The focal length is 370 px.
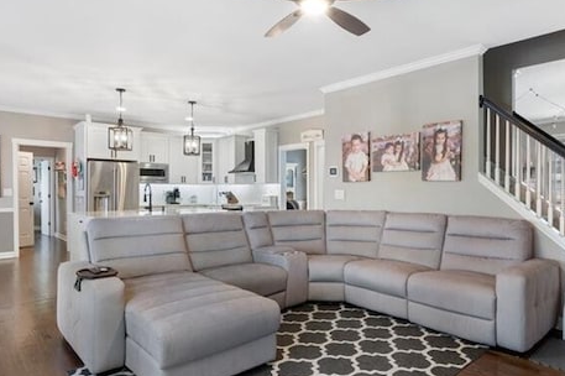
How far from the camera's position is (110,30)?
12.0 ft

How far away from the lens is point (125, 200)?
25.7ft

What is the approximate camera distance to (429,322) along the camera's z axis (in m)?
3.10

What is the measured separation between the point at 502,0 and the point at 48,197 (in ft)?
35.2

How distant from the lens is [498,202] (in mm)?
3632

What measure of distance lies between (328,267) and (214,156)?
20.4 ft

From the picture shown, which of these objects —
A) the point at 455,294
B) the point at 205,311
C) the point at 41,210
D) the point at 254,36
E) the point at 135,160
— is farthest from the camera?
the point at 41,210

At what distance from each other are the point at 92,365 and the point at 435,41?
13.2ft

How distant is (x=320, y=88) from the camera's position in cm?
560

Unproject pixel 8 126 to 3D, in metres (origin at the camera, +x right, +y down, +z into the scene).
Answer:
(-4.94, -1.09, 7.24)

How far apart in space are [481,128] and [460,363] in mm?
2459

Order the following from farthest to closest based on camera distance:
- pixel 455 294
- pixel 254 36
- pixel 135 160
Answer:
pixel 135 160 → pixel 254 36 → pixel 455 294

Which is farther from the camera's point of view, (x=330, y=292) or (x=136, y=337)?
(x=330, y=292)

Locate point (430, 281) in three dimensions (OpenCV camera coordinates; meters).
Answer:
(1.29, 0.81, 3.09)

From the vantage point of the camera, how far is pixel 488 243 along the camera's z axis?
3.35 metres

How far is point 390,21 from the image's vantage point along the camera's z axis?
3301 millimetres

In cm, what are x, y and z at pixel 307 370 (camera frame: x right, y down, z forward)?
(18, 128, 253)

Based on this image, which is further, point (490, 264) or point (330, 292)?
point (330, 292)

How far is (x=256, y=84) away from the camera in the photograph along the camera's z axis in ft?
18.0

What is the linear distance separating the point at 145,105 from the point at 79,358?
4943 millimetres

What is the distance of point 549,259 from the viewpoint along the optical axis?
3190mm

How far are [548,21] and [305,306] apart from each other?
11.6 feet

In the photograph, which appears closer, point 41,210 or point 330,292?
point 330,292
